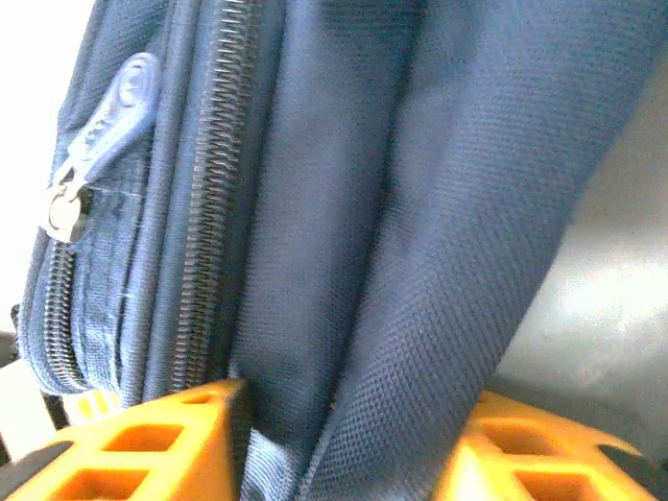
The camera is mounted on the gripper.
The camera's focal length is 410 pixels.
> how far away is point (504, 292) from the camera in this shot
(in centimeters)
6.4
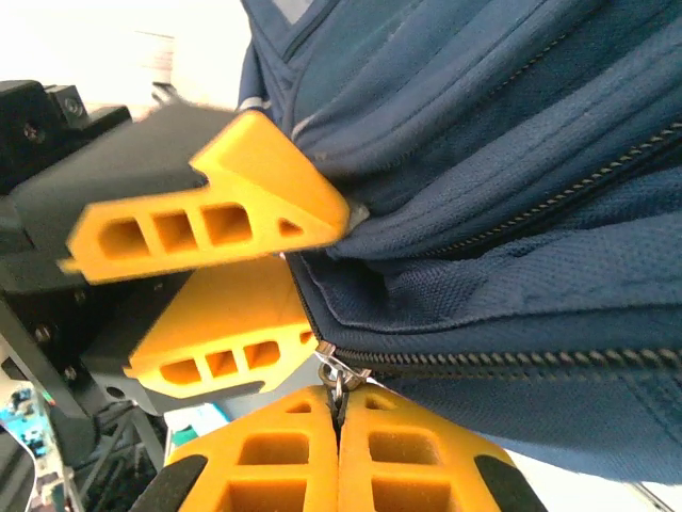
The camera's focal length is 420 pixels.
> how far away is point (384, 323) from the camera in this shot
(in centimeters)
8.8
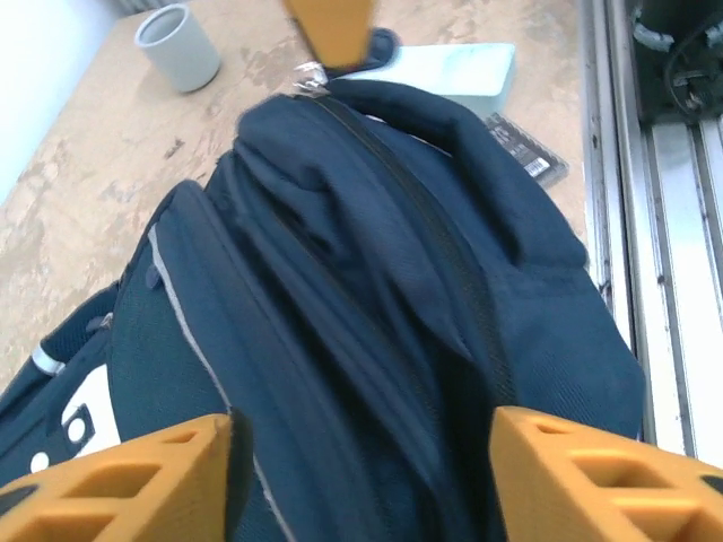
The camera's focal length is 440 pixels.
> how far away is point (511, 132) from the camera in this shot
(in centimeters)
36.4
